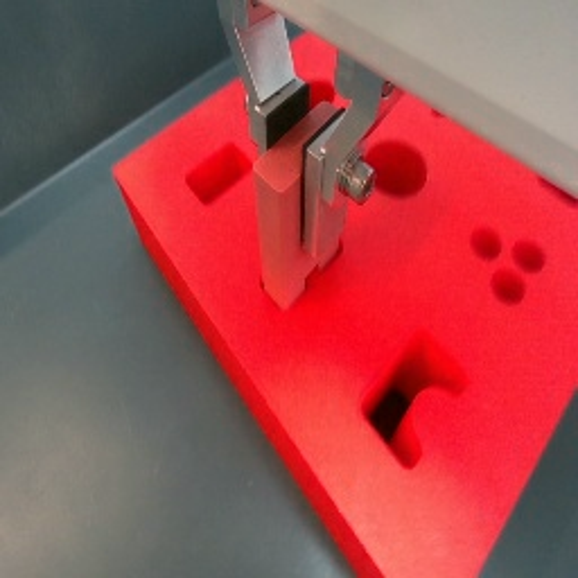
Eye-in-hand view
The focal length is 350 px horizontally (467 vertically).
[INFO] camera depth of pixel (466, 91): 2.6 inches
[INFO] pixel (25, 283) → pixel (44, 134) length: 3.6 inches
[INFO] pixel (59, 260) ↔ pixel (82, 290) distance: 1.2 inches
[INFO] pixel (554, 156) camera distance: 2.4 inches
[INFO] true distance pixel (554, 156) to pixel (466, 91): 0.7 inches
